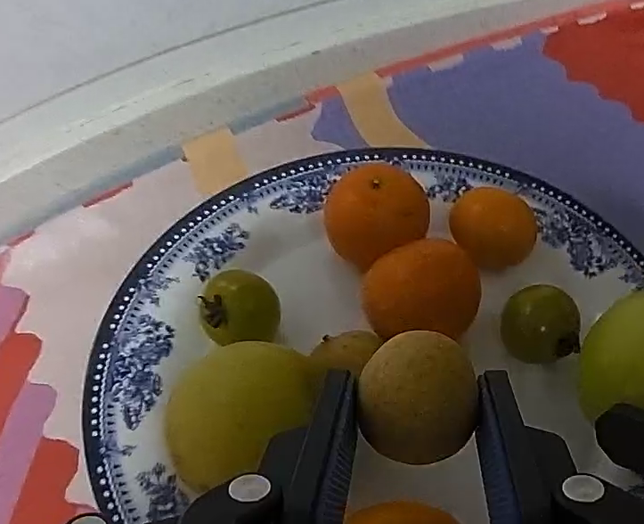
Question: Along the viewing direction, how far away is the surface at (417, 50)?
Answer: 295 mm

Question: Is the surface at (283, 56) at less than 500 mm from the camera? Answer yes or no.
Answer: Yes

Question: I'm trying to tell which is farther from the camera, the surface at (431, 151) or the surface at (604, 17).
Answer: The surface at (604, 17)

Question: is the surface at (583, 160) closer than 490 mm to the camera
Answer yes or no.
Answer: Yes

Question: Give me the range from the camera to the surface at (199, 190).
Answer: 246 mm

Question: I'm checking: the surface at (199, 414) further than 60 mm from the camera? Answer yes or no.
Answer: Yes

